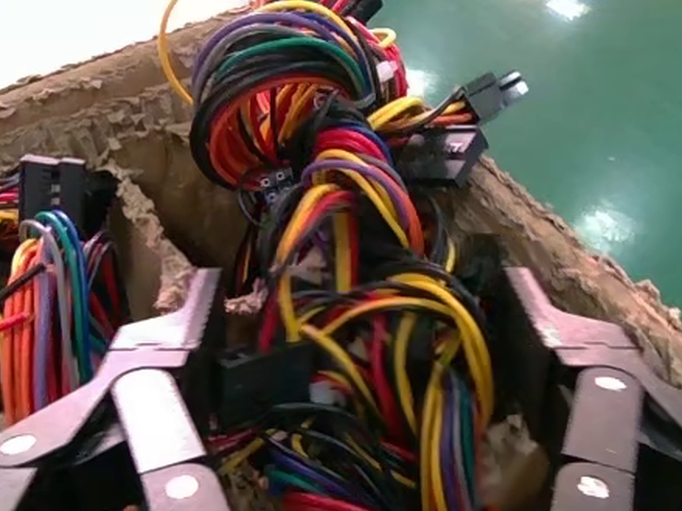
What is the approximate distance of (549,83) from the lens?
5.861 feet

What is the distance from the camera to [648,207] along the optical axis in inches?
58.65

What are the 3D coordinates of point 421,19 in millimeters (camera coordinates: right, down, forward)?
(235, -694, 2017)

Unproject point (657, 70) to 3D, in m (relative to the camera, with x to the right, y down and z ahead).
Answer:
(0.826, -0.483, 1.805)

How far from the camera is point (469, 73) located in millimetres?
1826

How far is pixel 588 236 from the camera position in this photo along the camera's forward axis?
1.435m

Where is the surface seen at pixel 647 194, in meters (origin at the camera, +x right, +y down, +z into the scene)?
(0.671, -0.133, 1.513)

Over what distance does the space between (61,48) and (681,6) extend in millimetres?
1868

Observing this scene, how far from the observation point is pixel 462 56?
1.880m

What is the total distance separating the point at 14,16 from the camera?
777 millimetres

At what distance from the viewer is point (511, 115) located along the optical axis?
66.96 inches

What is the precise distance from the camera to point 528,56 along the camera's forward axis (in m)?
1.865

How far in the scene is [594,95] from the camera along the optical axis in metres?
1.746
